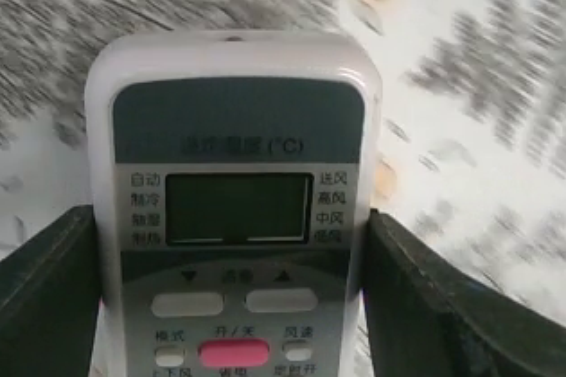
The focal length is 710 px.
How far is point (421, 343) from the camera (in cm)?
9.6
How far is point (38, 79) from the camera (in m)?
0.15
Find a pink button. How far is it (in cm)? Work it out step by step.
Location: (220, 352)
Edge pixels: (200, 353), (268, 353)
Span in pixels = 268 - 200 = 68 px
Real span: about 1.4 cm
Depth = focal length * real span / span in pixels = 710 * 1.4 / 68 = 14.6 cm
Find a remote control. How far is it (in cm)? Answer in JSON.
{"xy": [236, 137], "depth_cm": 12.7}
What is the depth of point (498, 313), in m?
0.09
